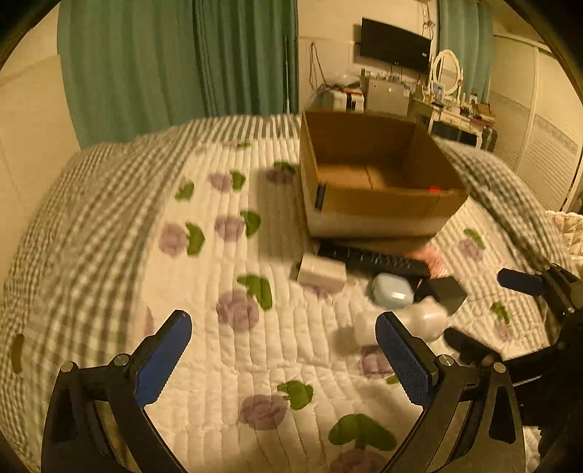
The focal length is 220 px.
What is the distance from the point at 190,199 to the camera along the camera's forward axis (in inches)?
11.51

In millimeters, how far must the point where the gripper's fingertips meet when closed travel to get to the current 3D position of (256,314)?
95

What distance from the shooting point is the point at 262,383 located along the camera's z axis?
7.05 inches

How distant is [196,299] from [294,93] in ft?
7.254

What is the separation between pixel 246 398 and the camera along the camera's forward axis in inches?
6.49

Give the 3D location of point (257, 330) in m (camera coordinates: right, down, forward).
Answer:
(-0.025, 0.079, 0.207)

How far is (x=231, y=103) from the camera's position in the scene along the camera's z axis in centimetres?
184.6

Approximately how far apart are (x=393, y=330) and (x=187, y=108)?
2021 millimetres

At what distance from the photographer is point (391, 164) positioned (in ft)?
1.296

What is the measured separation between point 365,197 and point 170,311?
0.738 feet

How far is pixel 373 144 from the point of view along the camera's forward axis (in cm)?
36.0

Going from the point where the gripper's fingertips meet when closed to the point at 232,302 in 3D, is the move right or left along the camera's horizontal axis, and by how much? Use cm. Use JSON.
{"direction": "left", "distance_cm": 5.1}

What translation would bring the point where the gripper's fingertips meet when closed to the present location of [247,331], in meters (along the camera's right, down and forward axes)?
(-0.034, 0.045, 0.075)

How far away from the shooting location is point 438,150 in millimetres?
271

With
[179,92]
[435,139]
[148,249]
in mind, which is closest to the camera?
[148,249]

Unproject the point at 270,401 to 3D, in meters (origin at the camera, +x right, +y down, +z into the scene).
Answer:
(-0.010, 0.128, 0.157)

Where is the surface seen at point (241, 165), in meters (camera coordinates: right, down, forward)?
(-0.075, -0.152, 0.384)

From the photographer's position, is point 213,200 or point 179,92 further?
point 179,92

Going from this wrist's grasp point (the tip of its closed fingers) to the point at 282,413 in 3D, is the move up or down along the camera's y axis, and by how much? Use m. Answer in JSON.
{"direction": "down", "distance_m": 0.088}

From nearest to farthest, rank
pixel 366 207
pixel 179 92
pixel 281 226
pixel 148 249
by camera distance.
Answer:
1. pixel 148 249
2. pixel 366 207
3. pixel 281 226
4. pixel 179 92

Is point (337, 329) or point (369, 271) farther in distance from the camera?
point (369, 271)

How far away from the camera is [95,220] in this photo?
226mm

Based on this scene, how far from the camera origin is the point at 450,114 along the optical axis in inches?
51.30

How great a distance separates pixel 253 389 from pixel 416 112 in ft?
7.963

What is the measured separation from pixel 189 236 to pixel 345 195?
18.2 cm

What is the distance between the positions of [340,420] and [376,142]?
0.419m

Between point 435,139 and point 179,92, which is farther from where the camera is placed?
point 179,92
